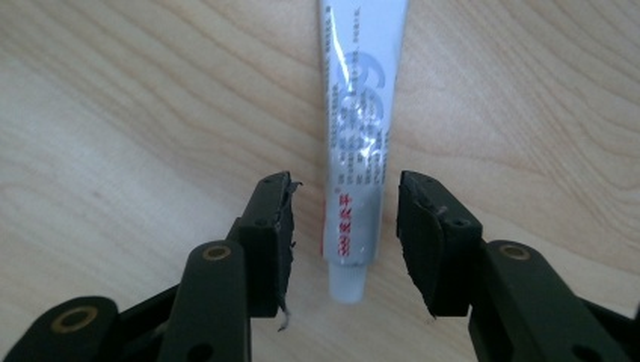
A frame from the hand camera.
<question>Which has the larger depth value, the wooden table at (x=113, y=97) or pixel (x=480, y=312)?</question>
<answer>My answer is the wooden table at (x=113, y=97).</answer>
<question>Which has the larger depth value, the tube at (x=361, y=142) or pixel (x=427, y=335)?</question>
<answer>My answer is pixel (x=427, y=335).</answer>
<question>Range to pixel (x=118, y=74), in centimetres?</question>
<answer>Somewhere near 11.4 cm.</answer>
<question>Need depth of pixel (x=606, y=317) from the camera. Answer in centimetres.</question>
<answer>I'd estimate 6.1 cm.</answer>
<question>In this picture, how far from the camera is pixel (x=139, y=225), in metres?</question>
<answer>0.129 m.</answer>
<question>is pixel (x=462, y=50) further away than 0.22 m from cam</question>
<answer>No.</answer>
